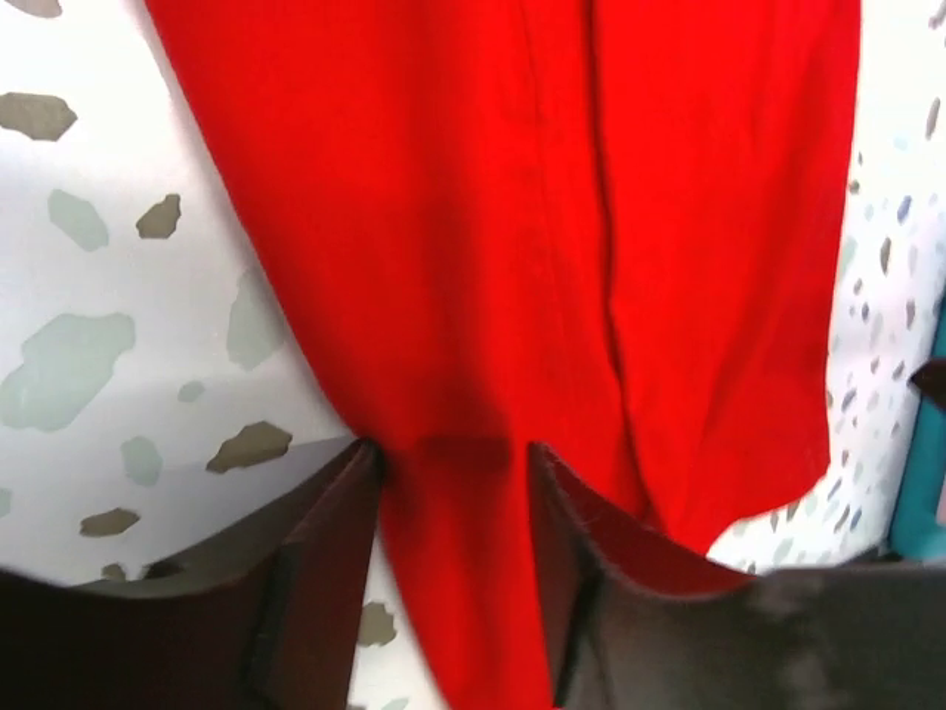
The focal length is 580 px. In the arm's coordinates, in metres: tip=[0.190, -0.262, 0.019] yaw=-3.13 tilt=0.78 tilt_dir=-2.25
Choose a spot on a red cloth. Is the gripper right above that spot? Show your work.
Red cloth: at (547, 221)
Where the gripper would land: (435, 444)
Error right in the image ~ 0.036 m
Error up in the image ~ 0.059 m
Image right, in the arm's axes = (cos(yaw), sin(yaw)) = (cos(-3.13), sin(-3.13)) = (-1.000, -0.012)
Image up, in the arm's axes = (-sin(yaw), cos(yaw)) = (0.012, -1.000)
Move = error right * image right + error up * image up = 0.036 * (-1.000, -0.012) + 0.059 * (0.012, -1.000) = (-0.035, -0.059) m
Goal = tip + move = (0.190, -0.262) + (-0.035, -0.059) = (0.155, -0.321) m
Length of the move = sqrt((-0.035)**2 + (-0.059)**2) = 0.069 m
Lined up (within 0.02 m)? 0.069 >= 0.02, so no
